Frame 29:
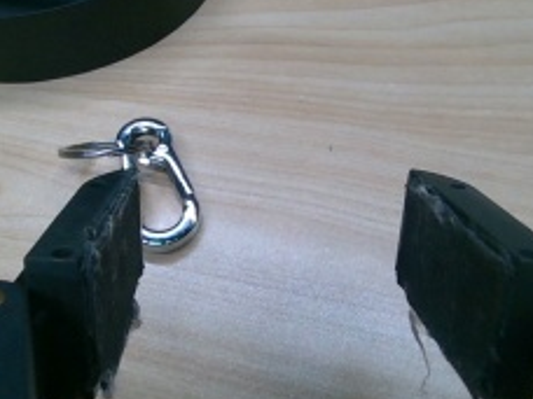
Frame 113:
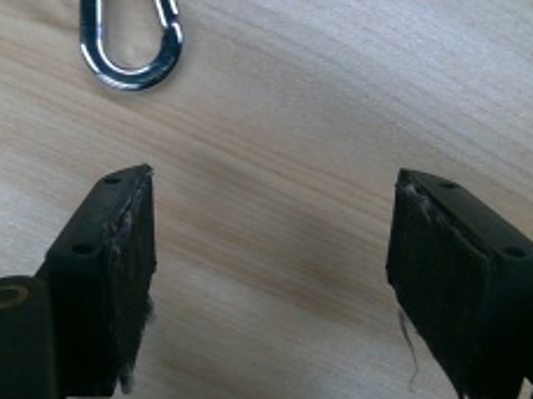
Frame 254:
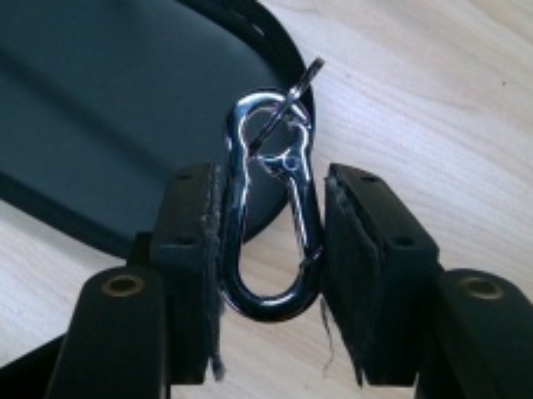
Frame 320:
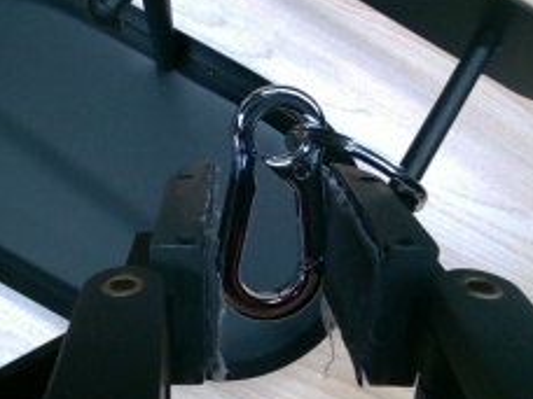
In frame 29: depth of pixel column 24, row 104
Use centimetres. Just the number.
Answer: 18.6
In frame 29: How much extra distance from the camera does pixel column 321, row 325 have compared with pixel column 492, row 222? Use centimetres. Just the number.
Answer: 5.0
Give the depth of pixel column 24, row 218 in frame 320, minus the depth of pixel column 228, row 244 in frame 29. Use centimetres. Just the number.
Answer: 12.0
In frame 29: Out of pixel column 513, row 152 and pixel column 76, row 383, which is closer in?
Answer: pixel column 76, row 383
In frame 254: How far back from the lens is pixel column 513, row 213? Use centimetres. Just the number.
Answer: 31.0
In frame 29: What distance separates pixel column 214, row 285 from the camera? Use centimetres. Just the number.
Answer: 14.0
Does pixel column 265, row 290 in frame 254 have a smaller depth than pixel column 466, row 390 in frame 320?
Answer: nope
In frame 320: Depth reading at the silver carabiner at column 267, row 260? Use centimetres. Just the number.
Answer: 28.5
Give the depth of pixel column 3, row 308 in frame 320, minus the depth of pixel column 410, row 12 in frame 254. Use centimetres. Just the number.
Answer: -4.2
